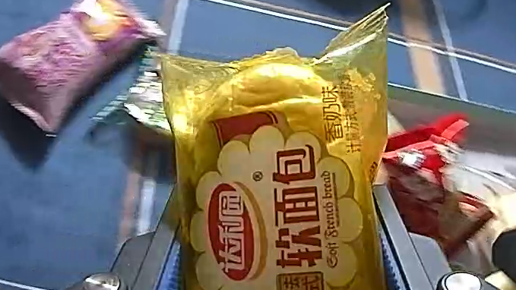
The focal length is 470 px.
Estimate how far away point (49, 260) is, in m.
0.219
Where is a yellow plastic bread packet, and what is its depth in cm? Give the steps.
Location: (280, 137)
Edges: (181, 223), (374, 207)
Size in the image = √((374 − 181)² + (223 − 207)²) = 194 px
Real size ≈ 4.0 cm
Depth = focal length × real size ÷ size in the image = 470 × 4.0 ÷ 194 = 9.7 cm
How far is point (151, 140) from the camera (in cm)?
27.6
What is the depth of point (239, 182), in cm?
9.1
